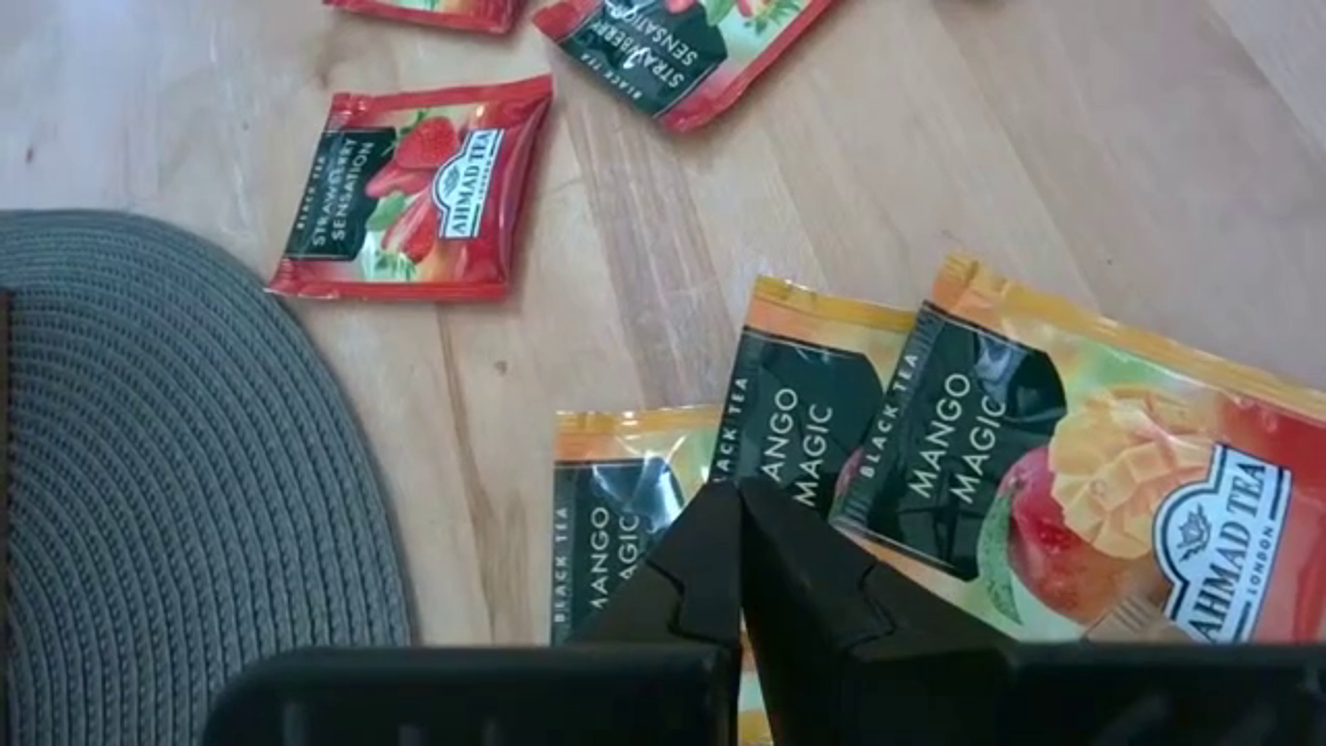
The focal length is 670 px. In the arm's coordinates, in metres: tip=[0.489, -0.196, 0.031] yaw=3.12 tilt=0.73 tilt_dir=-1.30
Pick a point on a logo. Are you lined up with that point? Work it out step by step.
Logo: pixel (1223, 514)
Spot straight below the gripper: (759, 525)
Error right in the picture ~ 0.081 m
Error up in the picture ~ -0.002 m
Picture right, in the arm's axes = (cos(yaw), sin(yaw)) = (cos(3.12), sin(3.12)) = (-1.000, 0.022)
Picture up, in the arm's axes = (-sin(yaw), cos(yaw)) = (-0.022, -1.000)
Move = error right * picture right + error up * picture up = 0.081 * (-1.000, 0.022) + (-0.002) * (-0.022, -1.000) = (-0.081, 0.004) m
New position = tip + move = (0.489, -0.196) + (-0.081, 0.004) = (0.408, -0.192) m
Length of the move = sqrt((-0.081)**2 + 0.004**2) = 0.081 m
Lined up (within 0.02 m)? 0.081 >= 0.02, so no
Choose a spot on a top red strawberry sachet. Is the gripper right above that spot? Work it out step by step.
Top red strawberry sachet: pixel (402, 235)
Spot straight below the gripper: (759, 525)
Error right in the picture ~ -0.092 m
Error up in the picture ~ 0.080 m
Picture right, in the arm's axes = (cos(yaw), sin(yaw)) = (cos(3.12), sin(3.12)) = (-1.000, 0.022)
Picture up, in the arm's axes = (-sin(yaw), cos(yaw)) = (-0.022, -1.000)
Move = error right * picture right + error up * picture up = -0.092 * (-1.000, 0.022) + 0.080 * (-0.022, -1.000) = (0.090, -0.082) m
New position = tip + move = (0.489, -0.196) + (0.090, -0.082) = (0.579, -0.278) m
Length of the move = sqrt(0.090**2 + (-0.082)**2) = 0.122 m
Lined up (within 0.02 m)? 0.122 >= 0.02, so no
